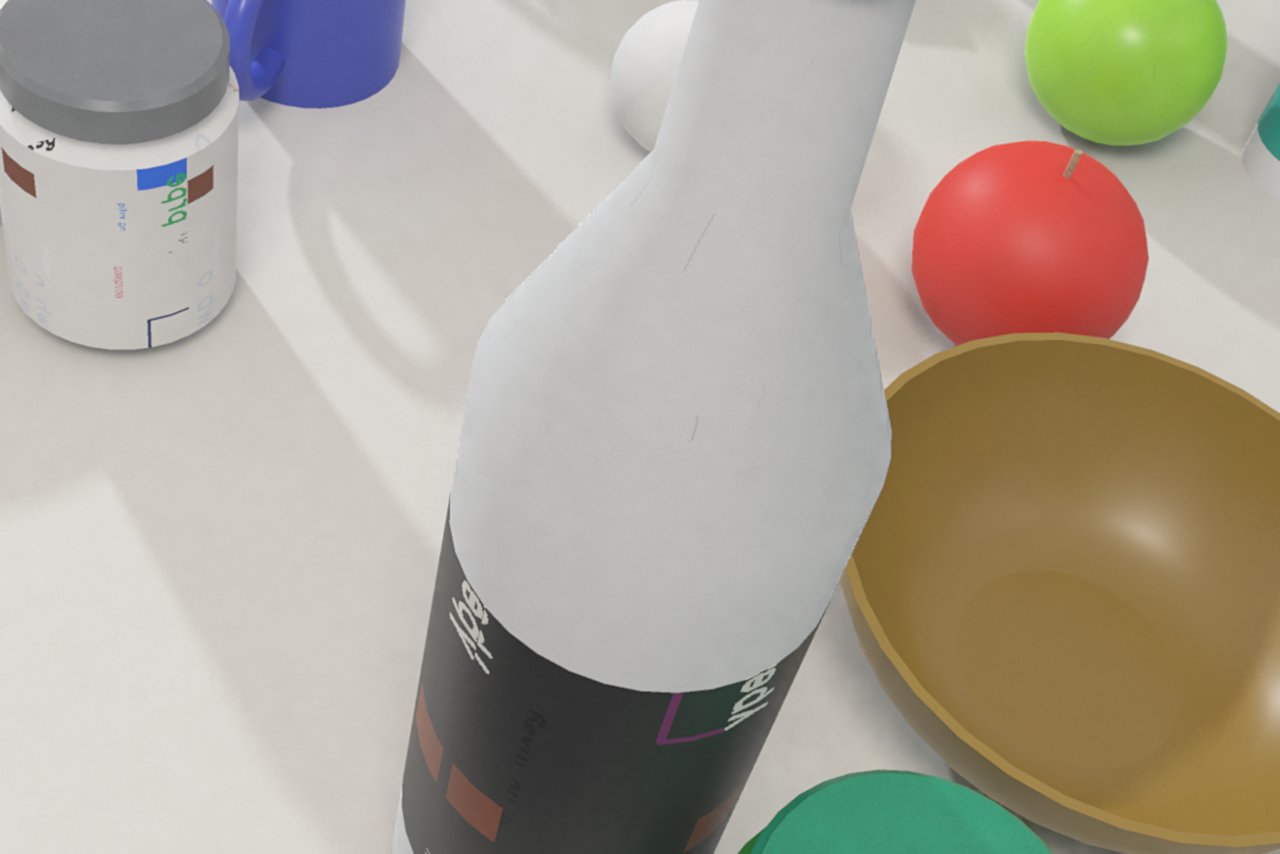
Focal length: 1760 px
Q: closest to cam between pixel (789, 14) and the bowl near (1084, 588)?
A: Pixel (789, 14)
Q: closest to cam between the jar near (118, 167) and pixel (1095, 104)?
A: The jar near (118, 167)
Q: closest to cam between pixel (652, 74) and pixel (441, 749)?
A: Pixel (441, 749)
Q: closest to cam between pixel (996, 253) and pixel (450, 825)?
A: Pixel (450, 825)
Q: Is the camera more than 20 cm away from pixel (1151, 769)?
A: Yep
